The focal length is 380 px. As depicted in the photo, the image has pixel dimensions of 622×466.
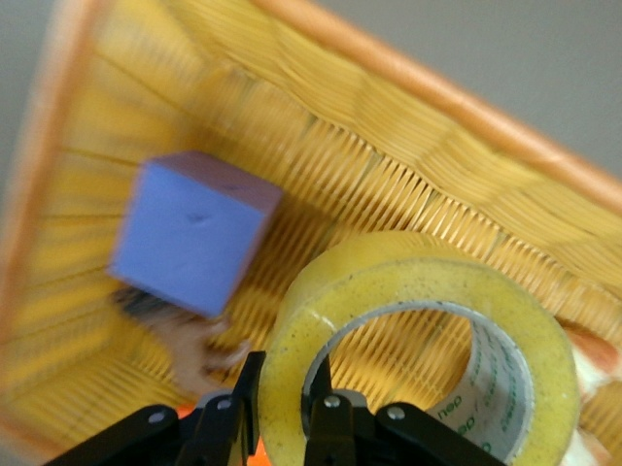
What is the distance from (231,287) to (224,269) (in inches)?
0.48

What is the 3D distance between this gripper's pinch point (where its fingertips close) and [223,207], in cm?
7.9

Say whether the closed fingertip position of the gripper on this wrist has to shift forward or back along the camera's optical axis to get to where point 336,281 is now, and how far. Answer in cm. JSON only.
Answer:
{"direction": "back", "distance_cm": 4.3}

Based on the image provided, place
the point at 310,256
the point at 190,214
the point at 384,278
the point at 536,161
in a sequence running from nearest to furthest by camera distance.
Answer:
the point at 384,278, the point at 536,161, the point at 190,214, the point at 310,256

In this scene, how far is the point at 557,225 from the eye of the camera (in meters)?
0.184

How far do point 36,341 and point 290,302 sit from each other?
18.5cm

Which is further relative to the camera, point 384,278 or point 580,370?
point 580,370

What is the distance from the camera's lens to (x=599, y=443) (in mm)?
231

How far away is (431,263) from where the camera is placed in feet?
0.388

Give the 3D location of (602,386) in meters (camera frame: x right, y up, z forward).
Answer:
(0.179, -0.095, 0.232)

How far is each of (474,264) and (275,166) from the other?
0.142 metres

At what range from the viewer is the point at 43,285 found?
21.1 centimetres

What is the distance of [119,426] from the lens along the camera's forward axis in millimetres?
104

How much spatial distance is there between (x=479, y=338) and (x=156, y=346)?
214mm

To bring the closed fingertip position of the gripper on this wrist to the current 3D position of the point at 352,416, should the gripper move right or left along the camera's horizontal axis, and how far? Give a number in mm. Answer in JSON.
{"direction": "right", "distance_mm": 22}

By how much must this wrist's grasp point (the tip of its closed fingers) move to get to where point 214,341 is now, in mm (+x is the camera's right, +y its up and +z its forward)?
(-59, -15, 99)

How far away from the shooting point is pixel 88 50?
165 mm

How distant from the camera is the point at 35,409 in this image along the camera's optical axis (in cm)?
22.9

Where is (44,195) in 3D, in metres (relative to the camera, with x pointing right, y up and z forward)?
(-0.133, 0.019, 0.184)

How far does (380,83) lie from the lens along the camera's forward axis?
0.155m

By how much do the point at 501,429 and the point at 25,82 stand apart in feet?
1.057

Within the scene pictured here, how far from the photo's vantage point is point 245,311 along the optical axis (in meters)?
0.256

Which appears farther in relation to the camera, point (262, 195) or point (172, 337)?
point (172, 337)

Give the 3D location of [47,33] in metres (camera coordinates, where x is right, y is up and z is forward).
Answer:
(-0.164, 0.124, 0.230)

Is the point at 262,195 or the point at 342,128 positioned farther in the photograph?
the point at 342,128

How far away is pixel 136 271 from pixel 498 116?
0.176 metres

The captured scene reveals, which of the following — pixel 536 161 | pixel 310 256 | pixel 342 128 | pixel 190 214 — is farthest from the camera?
pixel 310 256
